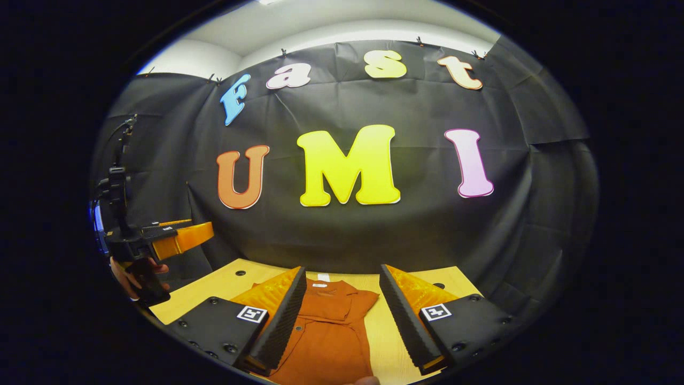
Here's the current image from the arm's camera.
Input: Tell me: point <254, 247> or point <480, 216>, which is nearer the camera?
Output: point <480, 216>
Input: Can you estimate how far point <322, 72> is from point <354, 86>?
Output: about 7.9 inches
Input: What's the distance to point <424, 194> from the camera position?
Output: about 21.6 inches
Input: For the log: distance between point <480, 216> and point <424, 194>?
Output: about 11.6 inches
